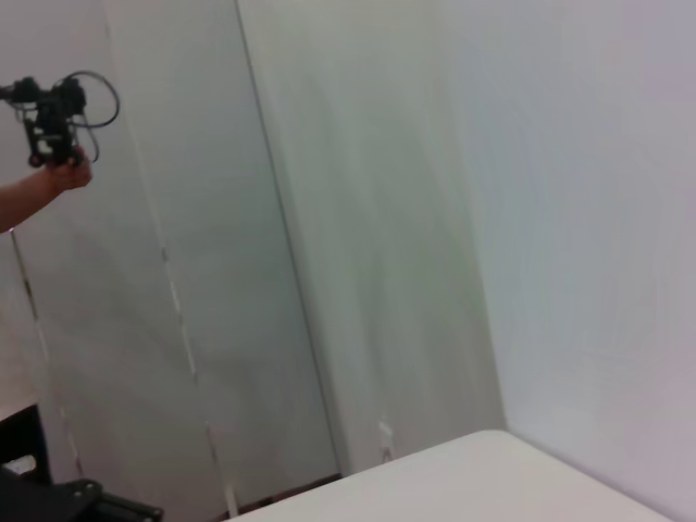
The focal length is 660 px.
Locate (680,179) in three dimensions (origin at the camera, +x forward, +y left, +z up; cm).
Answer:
(47.2, -23.0, 5.9)

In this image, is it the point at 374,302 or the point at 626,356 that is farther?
the point at 374,302

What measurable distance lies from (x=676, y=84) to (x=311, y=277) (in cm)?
123.8

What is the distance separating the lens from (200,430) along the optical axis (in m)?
1.78

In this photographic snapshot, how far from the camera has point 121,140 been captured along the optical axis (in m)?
1.65

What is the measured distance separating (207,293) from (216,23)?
683 millimetres

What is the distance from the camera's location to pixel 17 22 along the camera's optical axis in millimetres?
1526

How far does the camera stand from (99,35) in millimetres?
1582

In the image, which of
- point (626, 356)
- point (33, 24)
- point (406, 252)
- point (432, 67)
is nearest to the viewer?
point (626, 356)

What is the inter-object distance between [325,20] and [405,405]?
28.43 inches

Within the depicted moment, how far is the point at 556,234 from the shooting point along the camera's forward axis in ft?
2.05

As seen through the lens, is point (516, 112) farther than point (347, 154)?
No

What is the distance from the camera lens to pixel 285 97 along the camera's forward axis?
1466 millimetres

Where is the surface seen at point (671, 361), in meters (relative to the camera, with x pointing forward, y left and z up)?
(0.528, -0.251, -0.079)

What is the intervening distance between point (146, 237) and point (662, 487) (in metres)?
1.41

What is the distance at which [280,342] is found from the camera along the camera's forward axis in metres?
1.79

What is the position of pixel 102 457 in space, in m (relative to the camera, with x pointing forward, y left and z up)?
(1.707, 0.648, -0.500)

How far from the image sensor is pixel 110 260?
5.526ft

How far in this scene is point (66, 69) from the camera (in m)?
1.58

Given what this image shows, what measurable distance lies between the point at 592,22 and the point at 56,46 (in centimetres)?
141.3

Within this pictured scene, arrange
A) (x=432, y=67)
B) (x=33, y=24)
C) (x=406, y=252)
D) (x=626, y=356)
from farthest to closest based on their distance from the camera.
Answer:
(x=33, y=24) > (x=406, y=252) > (x=432, y=67) > (x=626, y=356)

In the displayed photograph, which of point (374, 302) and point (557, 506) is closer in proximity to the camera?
point (557, 506)

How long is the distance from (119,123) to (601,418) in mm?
1388
